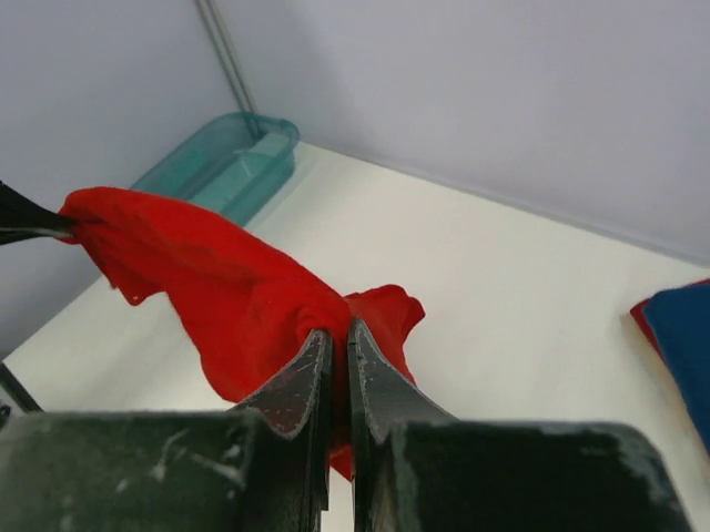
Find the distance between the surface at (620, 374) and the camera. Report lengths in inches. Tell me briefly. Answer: I'd estimate 21.4 inches.
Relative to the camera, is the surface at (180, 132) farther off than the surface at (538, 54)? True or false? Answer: true
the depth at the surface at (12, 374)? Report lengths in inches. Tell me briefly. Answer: Its depth is about 28.4 inches.
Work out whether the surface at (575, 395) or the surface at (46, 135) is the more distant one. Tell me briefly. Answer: I'd go with the surface at (46, 135).
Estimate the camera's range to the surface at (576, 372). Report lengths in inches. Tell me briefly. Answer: 21.8 inches from the camera.
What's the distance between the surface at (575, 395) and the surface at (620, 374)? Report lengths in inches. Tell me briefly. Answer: Just about 2.6 inches.
